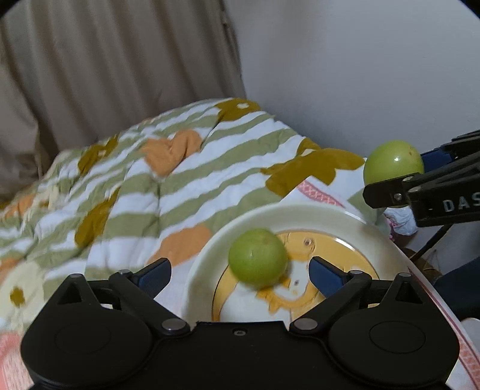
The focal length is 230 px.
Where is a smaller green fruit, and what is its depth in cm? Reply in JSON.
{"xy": [257, 257], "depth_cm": 18.3}
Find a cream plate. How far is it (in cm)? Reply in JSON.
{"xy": [375, 231], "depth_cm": 19.3}
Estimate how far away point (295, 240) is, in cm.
23.1
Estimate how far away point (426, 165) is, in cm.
15.0
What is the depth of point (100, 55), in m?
0.746
